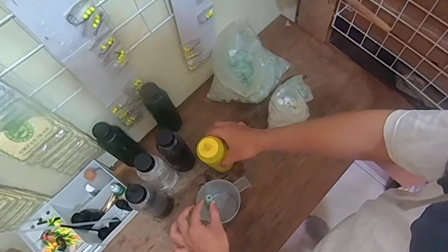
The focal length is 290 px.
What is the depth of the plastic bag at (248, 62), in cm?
79.7
